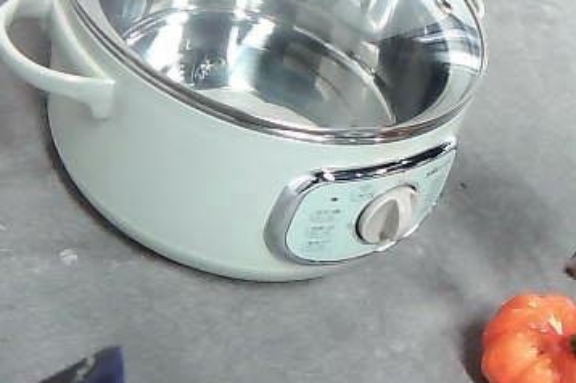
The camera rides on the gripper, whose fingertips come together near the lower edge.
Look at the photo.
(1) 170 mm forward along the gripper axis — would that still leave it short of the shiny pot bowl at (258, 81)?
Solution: yep
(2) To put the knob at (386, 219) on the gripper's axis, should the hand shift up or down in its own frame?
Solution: down
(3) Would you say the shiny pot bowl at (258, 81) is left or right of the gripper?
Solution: left
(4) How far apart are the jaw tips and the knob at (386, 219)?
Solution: 10.5 in
